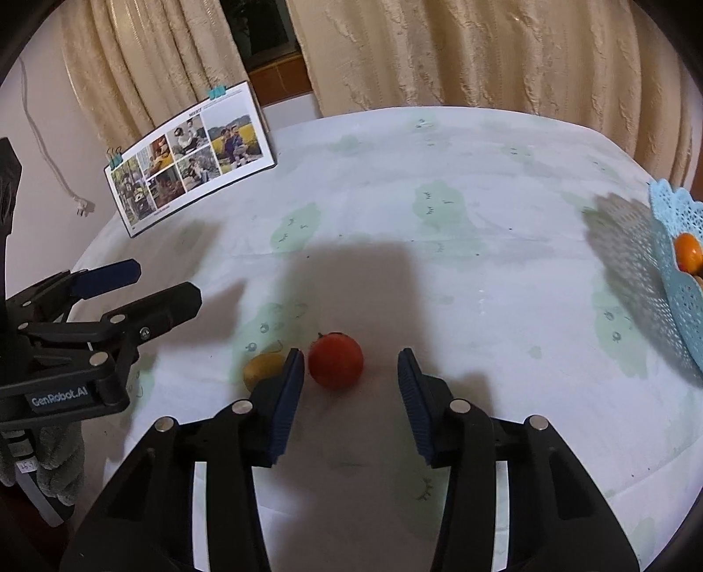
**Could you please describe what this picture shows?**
The picture shows black robotic grippers over a table with a pale, green-patterned covering, where a round red fruit and a yellowish object lie near a light blue basket and a board of photographs, with beige curtains behind.

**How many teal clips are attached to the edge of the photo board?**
There are two teal clips on the edge of the photo board.

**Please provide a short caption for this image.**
Robot gripper approaching a small red fruit

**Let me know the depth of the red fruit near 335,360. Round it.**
12 cm

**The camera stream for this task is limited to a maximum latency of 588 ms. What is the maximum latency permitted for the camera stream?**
The maximum permitted latency is 588 ms.

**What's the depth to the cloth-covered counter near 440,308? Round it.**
15 cm

